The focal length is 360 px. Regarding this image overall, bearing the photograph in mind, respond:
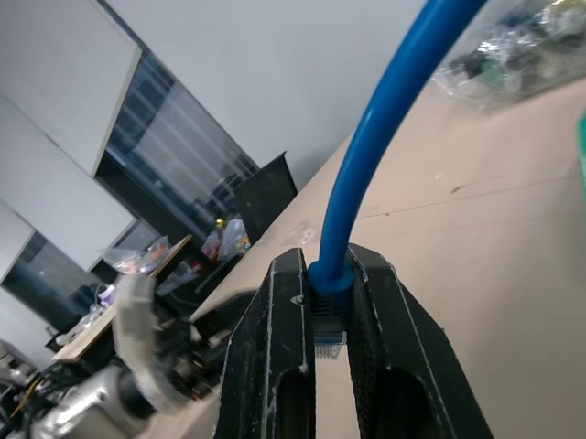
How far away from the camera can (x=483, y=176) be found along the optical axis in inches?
11.93

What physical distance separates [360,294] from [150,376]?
0.744 feet

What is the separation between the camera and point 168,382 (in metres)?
0.254

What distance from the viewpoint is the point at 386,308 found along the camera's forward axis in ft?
0.216

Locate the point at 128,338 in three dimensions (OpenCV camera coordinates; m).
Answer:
(-0.107, 0.080, 0.241)

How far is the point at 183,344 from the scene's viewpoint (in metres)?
0.264

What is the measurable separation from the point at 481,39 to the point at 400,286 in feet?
1.285

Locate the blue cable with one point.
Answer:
(385,129)

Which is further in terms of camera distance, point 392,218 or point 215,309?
point 392,218

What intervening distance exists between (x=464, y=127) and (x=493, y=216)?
0.193 meters

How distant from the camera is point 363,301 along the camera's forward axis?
70 mm

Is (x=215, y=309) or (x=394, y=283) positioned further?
(x=215, y=309)

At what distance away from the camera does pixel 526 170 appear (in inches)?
10.54

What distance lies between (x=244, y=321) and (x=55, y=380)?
0.311 metres

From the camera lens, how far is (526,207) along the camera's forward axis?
0.237 metres

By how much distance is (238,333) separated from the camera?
66 millimetres

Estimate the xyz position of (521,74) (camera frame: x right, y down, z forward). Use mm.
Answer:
(223, -139, 341)

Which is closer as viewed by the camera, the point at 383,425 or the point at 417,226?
the point at 383,425
